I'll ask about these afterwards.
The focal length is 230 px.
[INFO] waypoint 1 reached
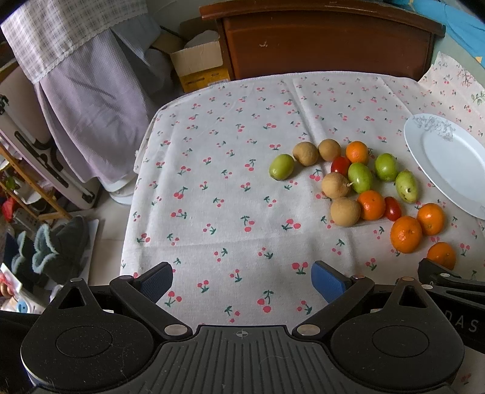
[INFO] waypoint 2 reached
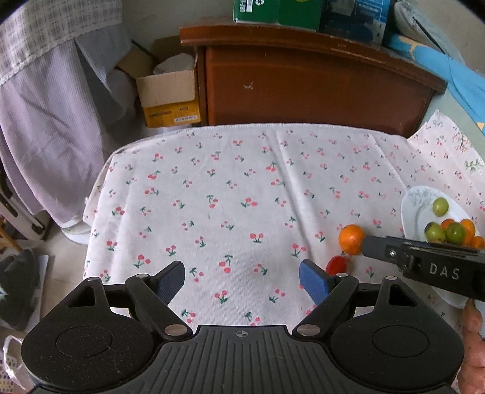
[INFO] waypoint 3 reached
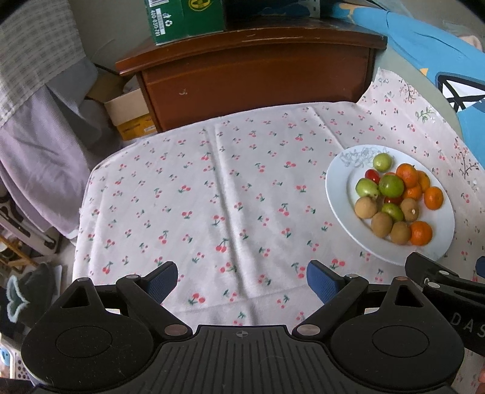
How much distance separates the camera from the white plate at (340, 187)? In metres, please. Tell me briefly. 0.277 m or so.
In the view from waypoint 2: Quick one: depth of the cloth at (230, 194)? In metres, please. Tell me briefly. Roughly 0.267 m.
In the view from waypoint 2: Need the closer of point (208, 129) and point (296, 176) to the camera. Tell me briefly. Closer: point (296, 176)
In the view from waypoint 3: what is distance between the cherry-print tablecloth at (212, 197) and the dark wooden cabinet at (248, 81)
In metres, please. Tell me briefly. It's about 0.230 m.
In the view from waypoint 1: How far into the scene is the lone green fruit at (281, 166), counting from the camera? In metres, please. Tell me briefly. Maybe 0.237 m.
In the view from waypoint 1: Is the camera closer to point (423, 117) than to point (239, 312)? No.
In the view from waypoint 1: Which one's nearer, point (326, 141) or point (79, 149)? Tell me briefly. Point (326, 141), it seems.
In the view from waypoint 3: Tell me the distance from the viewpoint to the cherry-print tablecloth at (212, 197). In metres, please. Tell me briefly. The cherry-print tablecloth at (212, 197) sits about 0.303 m away.
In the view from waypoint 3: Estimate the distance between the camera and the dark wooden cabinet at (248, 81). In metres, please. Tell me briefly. It's 0.364 m away.
